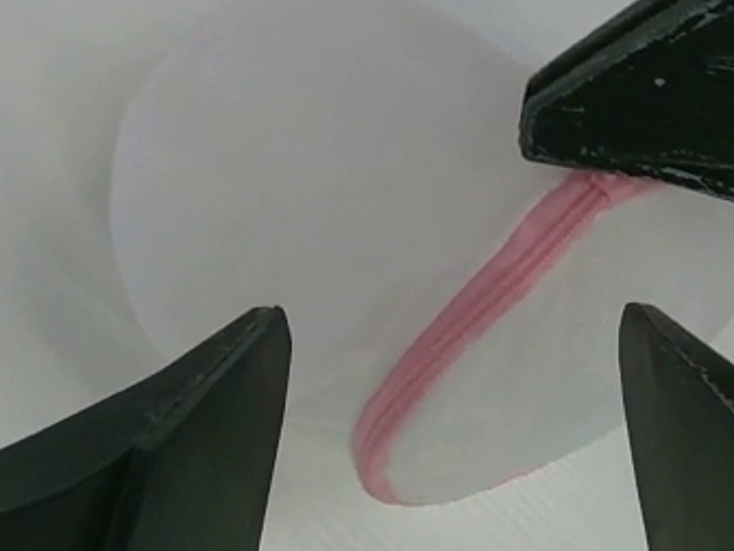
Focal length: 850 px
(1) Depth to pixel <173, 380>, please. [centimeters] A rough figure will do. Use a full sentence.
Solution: The camera sees pixel <173, 380> at a depth of 11 cm.
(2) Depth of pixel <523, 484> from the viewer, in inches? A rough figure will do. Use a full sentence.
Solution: The range from the camera to pixel <523, 484> is 14 in.
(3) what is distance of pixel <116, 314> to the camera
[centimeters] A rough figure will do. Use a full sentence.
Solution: Pixel <116, 314> sits 33 cm from the camera.
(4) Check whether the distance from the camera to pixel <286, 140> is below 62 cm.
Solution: yes
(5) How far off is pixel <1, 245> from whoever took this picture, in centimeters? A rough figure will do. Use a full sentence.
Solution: The distance from the camera to pixel <1, 245> is 32 cm.
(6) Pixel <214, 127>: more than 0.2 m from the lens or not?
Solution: yes
